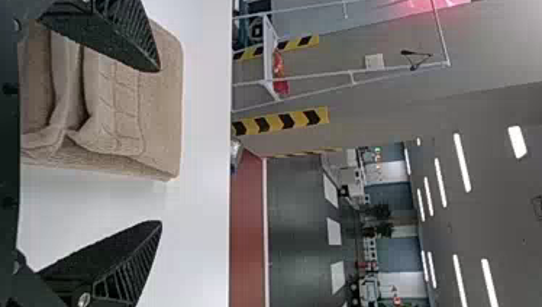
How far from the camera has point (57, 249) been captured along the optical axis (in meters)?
0.286

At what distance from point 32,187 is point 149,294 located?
0.185 m

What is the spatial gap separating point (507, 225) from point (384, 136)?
2.950 m

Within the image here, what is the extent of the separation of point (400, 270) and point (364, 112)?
13784 millimetres

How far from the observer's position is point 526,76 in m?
1.814

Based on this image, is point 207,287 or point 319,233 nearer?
point 207,287

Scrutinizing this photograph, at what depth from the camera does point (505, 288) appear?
457.0 centimetres

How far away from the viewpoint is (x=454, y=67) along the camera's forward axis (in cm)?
197.6

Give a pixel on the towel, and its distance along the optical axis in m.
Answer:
(161, 109), 0.365 m

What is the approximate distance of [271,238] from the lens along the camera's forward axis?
331.9 cm

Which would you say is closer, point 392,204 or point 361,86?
point 361,86

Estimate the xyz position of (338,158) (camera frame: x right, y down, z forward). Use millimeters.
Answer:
(1602, 118, 7416)

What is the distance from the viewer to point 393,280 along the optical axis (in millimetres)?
13729

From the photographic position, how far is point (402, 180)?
13.920 meters

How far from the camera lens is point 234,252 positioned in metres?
2.545

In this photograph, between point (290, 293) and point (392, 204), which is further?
point (392, 204)

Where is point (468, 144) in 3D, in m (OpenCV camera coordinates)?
(3.456, -0.164, 5.329)

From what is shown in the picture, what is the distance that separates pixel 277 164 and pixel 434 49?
219.6cm
